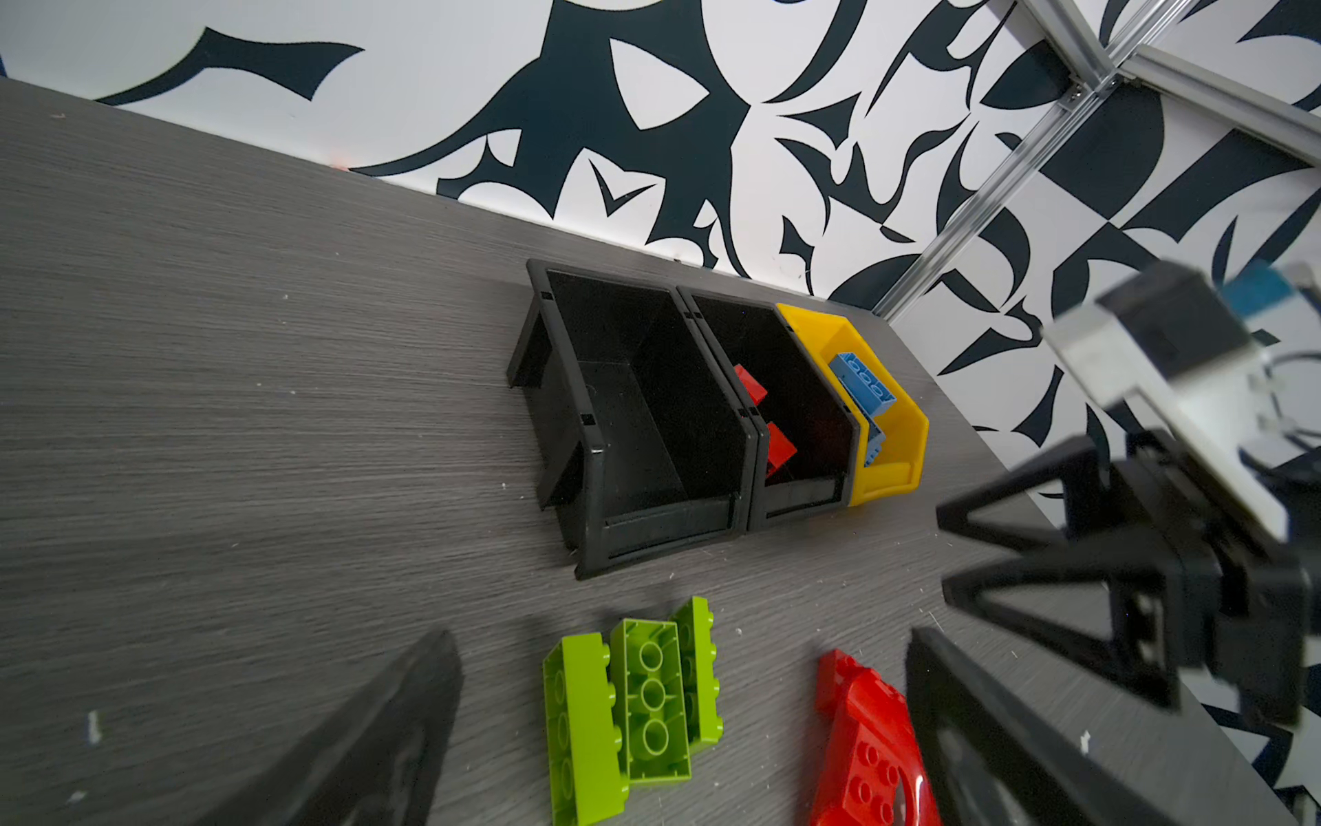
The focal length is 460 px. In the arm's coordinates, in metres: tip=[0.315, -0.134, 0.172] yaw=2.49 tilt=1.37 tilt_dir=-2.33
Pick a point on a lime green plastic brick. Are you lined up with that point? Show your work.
Lime green plastic brick: pixel (649, 718)
Going straight down, the gripper lands at: (494, 819)
Gap right in the image: about 0.057 m
Gap up in the image: about 0.036 m
Image right, in the arm's axes = (cos(yaw), sin(yaw)) = (cos(2.49), sin(2.49)) = (-0.795, 0.606)
Image up, in the arm's axes = (-sin(yaw), cos(yaw)) = (-0.606, -0.795)
Move = gap right * image right + gap up * image up = 0.057 * (-0.795, 0.606) + 0.036 * (-0.606, -0.795) = (-0.067, 0.006) m
Goal = tip + move = (0.315, -0.134) + (-0.067, 0.006) = (0.248, -0.128) m
Length of the move = sqrt((-0.067)^2 + 0.006^2) = 0.067 m
Lined up (within 0.02 m)? 0.067 >= 0.02, so no
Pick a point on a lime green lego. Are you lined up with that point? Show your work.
Lime green lego: pixel (694, 617)
Going straight down, the gripper lands at: (494, 819)
Gap right in the image: about 0.076 m
Gap up in the image: about 0.080 m
Image right, in the arm's axes = (cos(yaw), sin(yaw)) = (cos(2.49), sin(2.49)) = (-0.795, 0.606)
Image up, in the arm's axes = (-sin(yaw), cos(yaw)) = (-0.606, -0.795)
Move = gap right * image right + gap up * image up = 0.076 * (-0.795, 0.606) + 0.080 * (-0.606, -0.795) = (-0.109, -0.018) m
Goal = tip + move = (0.315, -0.134) + (-0.109, -0.018) = (0.206, -0.152) m
Length of the move = sqrt((-0.109)^2 + (-0.018)^2) = 0.110 m
Lined up (within 0.02 m)? 0.110 >= 0.02, so no
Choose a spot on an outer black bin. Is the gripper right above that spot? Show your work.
Outer black bin: pixel (640, 417)
Going straight down, the gripper lands at: (494, 819)
Gap right in the image: about 0.045 m
Gap up in the image: about 0.234 m
Image right, in the arm's axes = (cos(yaw), sin(yaw)) = (cos(2.49), sin(2.49)) = (-0.795, 0.606)
Image up, in the arm's axes = (-sin(yaw), cos(yaw)) = (-0.606, -0.795)
Move = gap right * image right + gap up * image up = 0.045 * (-0.795, 0.606) + 0.234 * (-0.606, -0.795) = (-0.178, -0.159) m
Goal = tip + move = (0.315, -0.134) + (-0.178, -0.159) = (0.137, -0.293) m
Length of the move = sqrt((-0.178)^2 + (-0.159)^2) = 0.239 m
Lined up (within 0.02 m)? 0.239 >= 0.02, so no
